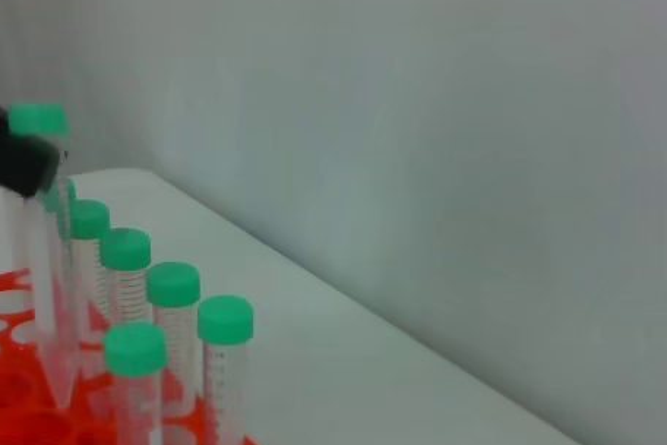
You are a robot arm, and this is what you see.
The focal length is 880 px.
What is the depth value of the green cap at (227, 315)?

31.3 centimeters.

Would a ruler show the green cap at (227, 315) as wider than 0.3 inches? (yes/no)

Yes.

